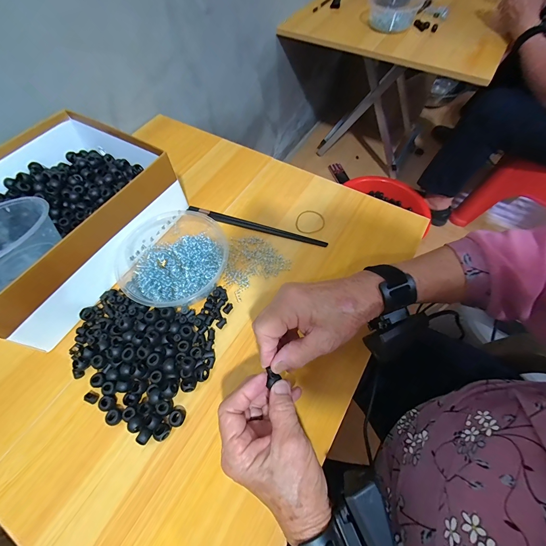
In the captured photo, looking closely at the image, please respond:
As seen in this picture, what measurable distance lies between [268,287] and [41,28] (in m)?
0.51

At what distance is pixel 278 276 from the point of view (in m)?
0.40

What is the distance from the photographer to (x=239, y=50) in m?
0.76

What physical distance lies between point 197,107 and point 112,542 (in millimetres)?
831

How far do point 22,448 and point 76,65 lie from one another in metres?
0.57

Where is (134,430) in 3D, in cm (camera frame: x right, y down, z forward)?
(-15.2, 17.3, 30.3)

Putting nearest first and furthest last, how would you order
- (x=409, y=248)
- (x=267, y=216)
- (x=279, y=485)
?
(x=279, y=485), (x=409, y=248), (x=267, y=216)

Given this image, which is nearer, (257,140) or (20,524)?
(20,524)

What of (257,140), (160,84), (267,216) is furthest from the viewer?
(257,140)

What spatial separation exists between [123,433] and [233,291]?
20.7 centimetres

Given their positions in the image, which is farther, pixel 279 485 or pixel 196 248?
pixel 196 248

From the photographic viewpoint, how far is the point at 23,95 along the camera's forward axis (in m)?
0.43

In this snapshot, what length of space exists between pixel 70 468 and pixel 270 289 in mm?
299

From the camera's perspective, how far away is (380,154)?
1.31m

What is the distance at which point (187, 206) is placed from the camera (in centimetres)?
45.8

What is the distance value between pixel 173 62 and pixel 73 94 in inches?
9.08

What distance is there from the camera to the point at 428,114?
1499mm

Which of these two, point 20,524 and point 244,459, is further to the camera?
point 20,524

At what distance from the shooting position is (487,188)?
3.066 ft

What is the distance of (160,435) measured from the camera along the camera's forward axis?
299 mm

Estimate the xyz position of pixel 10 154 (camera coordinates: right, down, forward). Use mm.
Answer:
(-391, -177, 413)

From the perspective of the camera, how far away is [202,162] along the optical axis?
54.1cm

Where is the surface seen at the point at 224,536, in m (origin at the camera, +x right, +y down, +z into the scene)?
(-0.047, 0.254, 0.266)
